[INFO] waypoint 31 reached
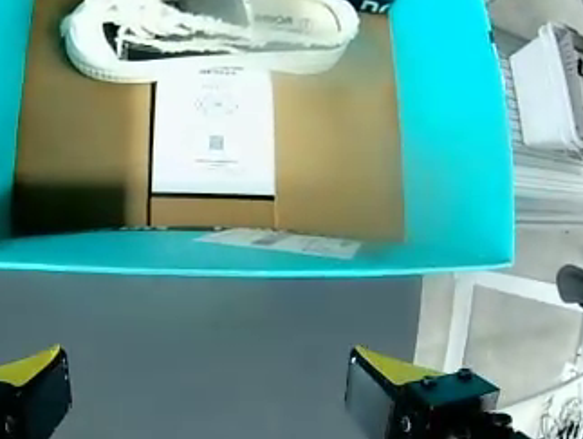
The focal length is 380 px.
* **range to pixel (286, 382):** 360 mm
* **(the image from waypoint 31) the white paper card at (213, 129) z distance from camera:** 341 mm
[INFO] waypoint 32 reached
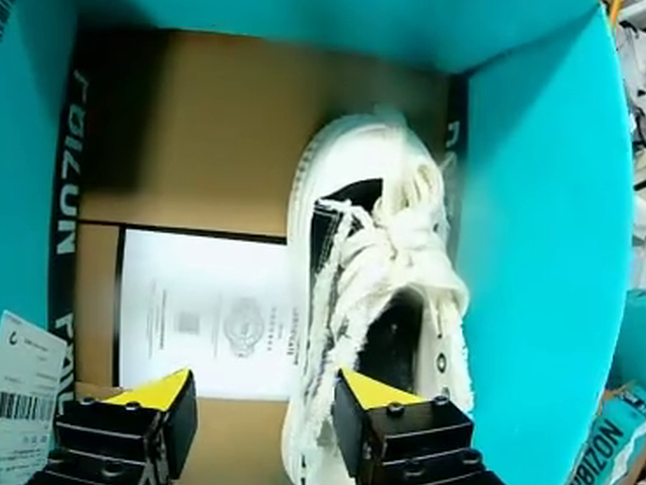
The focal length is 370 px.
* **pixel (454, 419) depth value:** 81 mm
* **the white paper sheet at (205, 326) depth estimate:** 227 mm
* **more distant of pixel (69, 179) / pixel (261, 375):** pixel (261, 375)
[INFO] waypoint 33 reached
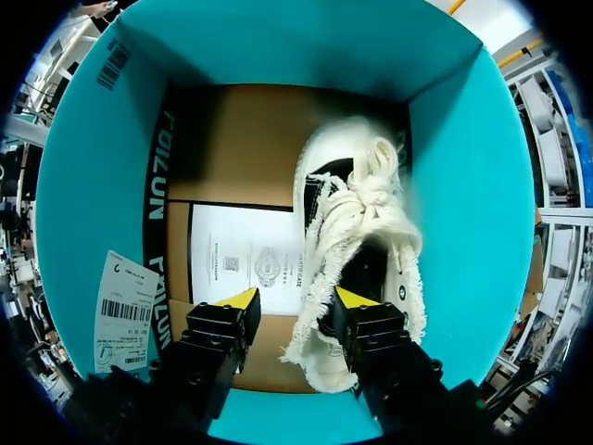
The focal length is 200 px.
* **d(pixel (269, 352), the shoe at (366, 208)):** 196 mm
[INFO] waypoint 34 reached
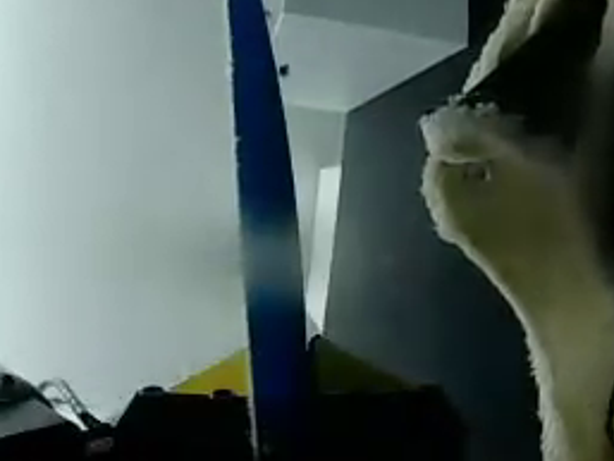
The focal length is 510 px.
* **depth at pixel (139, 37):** 1429 mm
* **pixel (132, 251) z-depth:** 1528 mm
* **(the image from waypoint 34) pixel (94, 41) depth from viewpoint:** 1411 mm
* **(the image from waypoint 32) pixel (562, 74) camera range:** 157 mm
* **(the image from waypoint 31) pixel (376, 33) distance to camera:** 375 mm
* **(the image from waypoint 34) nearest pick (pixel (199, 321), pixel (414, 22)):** pixel (414, 22)
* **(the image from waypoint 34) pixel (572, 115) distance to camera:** 92 mm
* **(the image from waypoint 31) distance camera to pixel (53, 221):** 306 mm
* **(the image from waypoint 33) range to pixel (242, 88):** 179 mm
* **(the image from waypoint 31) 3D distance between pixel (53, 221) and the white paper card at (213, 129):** 176 mm
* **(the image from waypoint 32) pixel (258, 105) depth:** 226 mm
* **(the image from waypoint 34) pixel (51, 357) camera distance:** 1547 mm
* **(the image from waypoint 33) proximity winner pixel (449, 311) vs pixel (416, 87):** pixel (449, 311)
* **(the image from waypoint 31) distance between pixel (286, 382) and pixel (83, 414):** 213 mm
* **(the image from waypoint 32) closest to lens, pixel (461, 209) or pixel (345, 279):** pixel (345, 279)
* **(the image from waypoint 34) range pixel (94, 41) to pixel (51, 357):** 1065 mm
